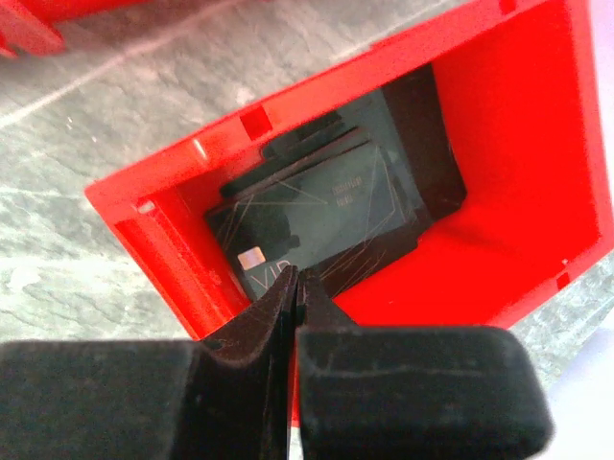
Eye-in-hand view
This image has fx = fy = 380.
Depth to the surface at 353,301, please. around 7 inches
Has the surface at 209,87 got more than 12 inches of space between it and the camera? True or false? false
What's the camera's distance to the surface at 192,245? around 5 inches
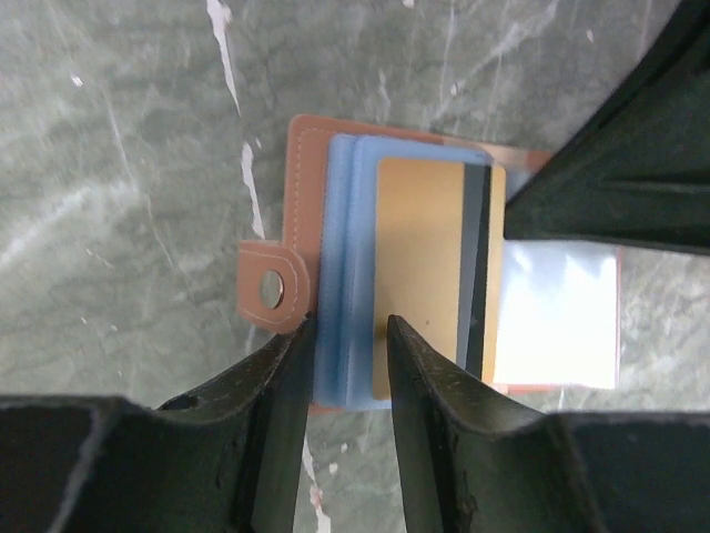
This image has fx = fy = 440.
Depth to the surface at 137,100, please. around 5 inches
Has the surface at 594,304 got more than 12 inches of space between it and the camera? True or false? false
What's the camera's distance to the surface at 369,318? around 6 inches
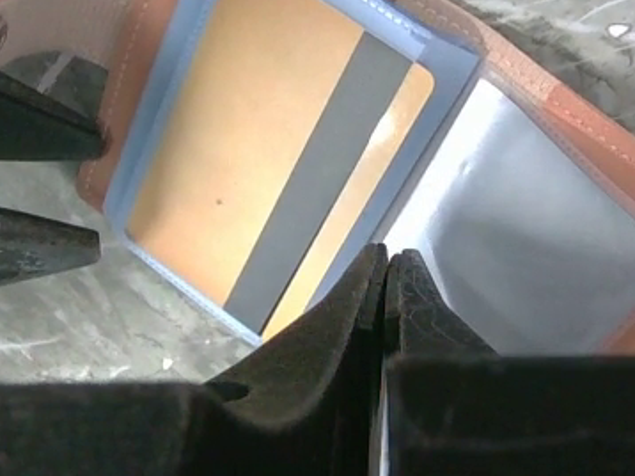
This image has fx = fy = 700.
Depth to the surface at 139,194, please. around 8 inches
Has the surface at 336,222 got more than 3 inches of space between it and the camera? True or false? true
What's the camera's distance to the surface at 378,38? around 6 inches
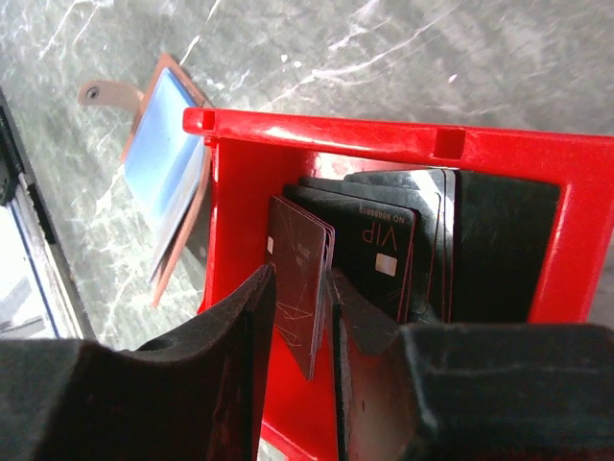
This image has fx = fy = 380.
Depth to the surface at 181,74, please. around 10 inches
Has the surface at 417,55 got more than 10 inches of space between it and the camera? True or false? false
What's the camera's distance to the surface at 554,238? around 3 inches
